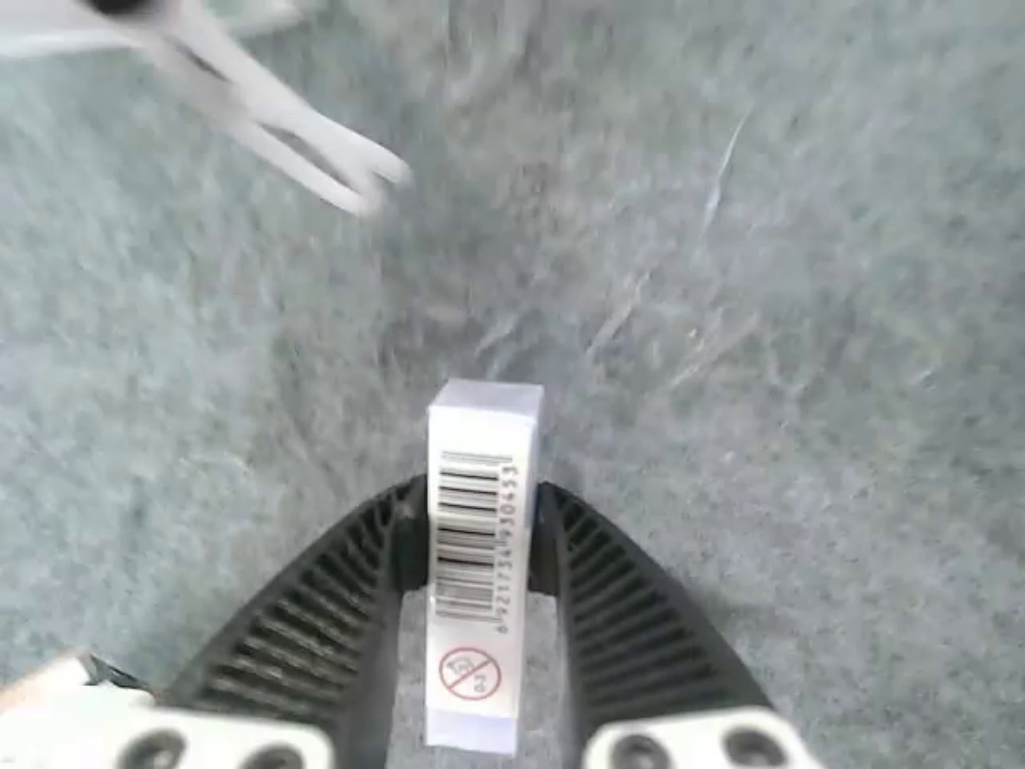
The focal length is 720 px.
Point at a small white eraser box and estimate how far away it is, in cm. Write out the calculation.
Pixel: (481, 479)
Endpoints: (428, 563), (527, 570)
Apparent span = √((527 - 428)² + (570 - 563)²) = 99 px
Actual span ≈ 1.7 cm
Distance = focal length × actual span / apparent span = 720 × 1.7 / 99 = 12.4 cm
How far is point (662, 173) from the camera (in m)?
0.258
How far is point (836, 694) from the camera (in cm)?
25.3
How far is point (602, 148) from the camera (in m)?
0.261
